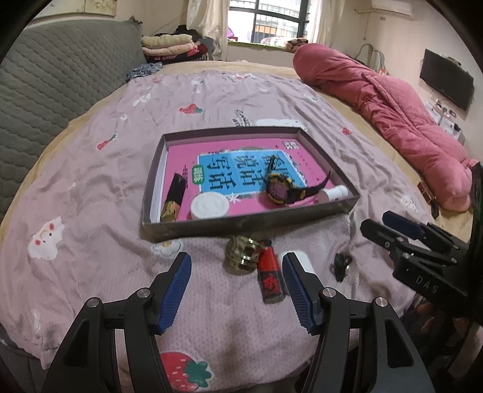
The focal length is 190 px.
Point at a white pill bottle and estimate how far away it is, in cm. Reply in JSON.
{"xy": [334, 192], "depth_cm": 24.7}
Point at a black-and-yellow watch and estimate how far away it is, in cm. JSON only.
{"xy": [279, 190], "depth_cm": 24.6}
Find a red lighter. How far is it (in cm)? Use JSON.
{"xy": [270, 279], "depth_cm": 19.4}
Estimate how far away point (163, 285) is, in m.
0.08
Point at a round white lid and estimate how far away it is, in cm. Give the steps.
Position in the image: (210, 206)
Edges: (190, 206), (229, 203)
Size in the image = √((229 − 190)² + (206 − 203)²) = 39 px
Real size ≈ 4.9 cm
Distance from the camera = focal length × real size / size in the image = 190 × 4.9 / 39 = 23.9 cm
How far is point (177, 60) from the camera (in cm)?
130.9
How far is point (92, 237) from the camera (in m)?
0.19
